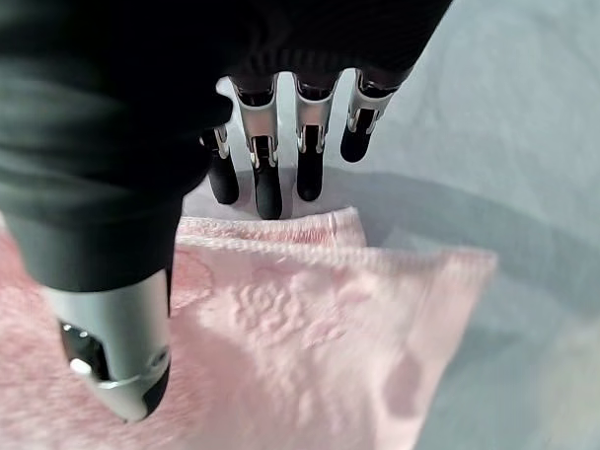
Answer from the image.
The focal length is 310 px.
Q: Farther one, pixel x=263, y=104 or pixel x=98, y=354? Reply in plain English.
A: I think pixel x=263, y=104.
Q: please estimate depth for pixel x=117, y=303
Reply in plain English.
A: It's roughly 5.8 centimetres from the lens.
Q: Estimate depth: pixel x=428, y=311. Reply in plain English.
A: I'd estimate 16.1 centimetres.
Q: Do you think pixel x=407, y=67 or pixel x=163, y=319 is closer to the camera? Reply in plain English.
A: Pixel x=163, y=319, it seems.
